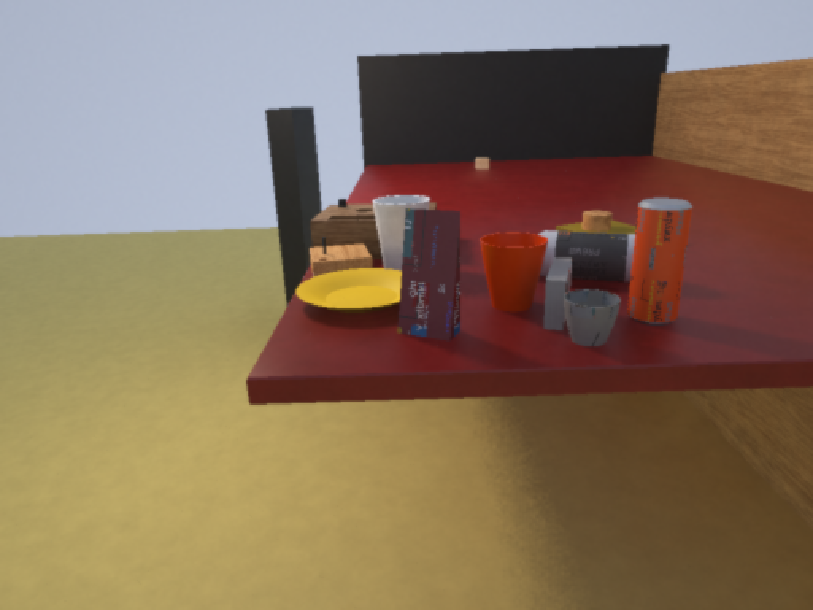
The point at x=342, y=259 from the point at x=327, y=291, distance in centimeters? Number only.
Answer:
7.7
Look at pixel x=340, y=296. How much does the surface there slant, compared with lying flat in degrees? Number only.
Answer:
2
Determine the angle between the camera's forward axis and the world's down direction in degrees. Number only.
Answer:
70
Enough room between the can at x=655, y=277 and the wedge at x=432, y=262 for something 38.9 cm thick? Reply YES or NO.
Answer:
NO.
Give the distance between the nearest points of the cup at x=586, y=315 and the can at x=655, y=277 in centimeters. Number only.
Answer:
5.1
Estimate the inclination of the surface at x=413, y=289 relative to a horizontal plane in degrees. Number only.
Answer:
77
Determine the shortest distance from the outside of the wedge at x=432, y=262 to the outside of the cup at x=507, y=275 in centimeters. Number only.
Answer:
6.5
